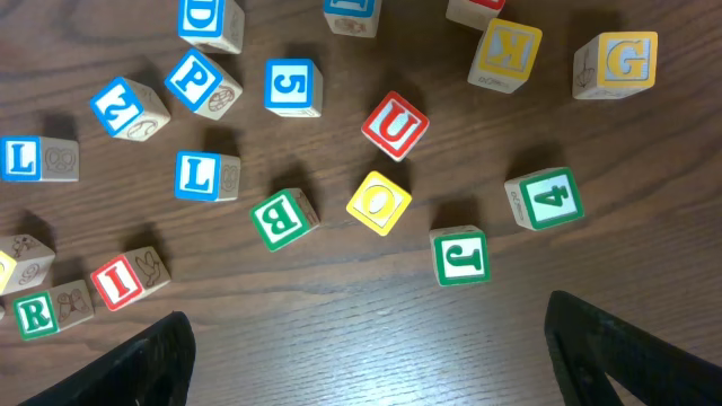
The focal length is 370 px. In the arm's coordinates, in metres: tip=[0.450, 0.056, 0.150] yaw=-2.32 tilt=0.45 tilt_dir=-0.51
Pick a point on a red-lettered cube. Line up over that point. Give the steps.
Red-lettered cube: pixel (395, 129)
Spot straight below the gripper: (384, 255)
Error right in the image ~ 0.007 m
Error up in the image ~ 0.079 m
Image right, in the arm's axes = (cos(yaw), sin(yaw)) = (cos(-2.32), sin(-2.32)) = (-0.681, -0.732)
Image up, in the arm's axes = (-sin(yaw), cos(yaw)) = (0.732, -0.681)
Move = error right * image right + error up * image up = 0.007 * (-0.681, -0.732) + 0.079 * (0.732, -0.681) = (0.053, -0.059) m
Target = tip + move = (0.450, 0.056) + (0.053, -0.059) = (0.503, -0.003) m
Length of the move = sqrt(0.053**2 + (-0.059)**2) = 0.079 m
Lined up already (within 0.02 m)? 0.079 >= 0.02, so no
